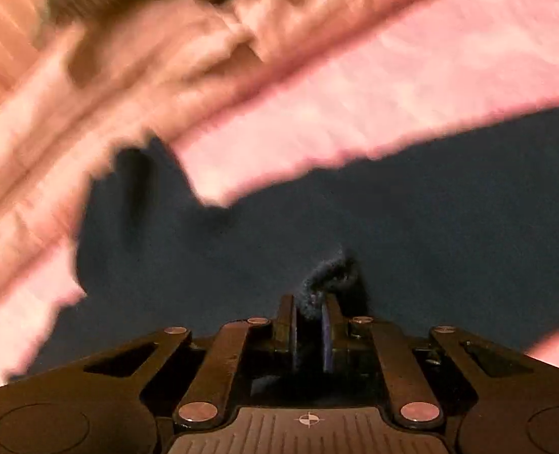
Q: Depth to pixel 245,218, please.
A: Roughly 0.283 m from the viewpoint.
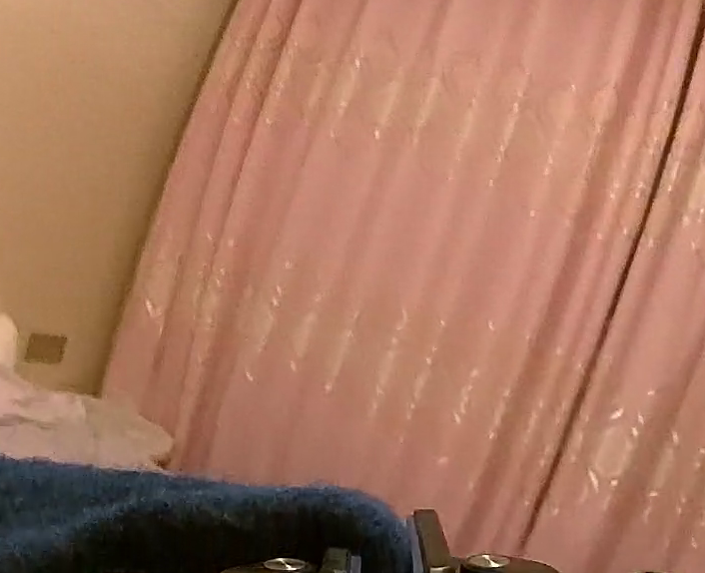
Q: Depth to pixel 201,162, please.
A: Roughly 2.009 m from the viewpoint.
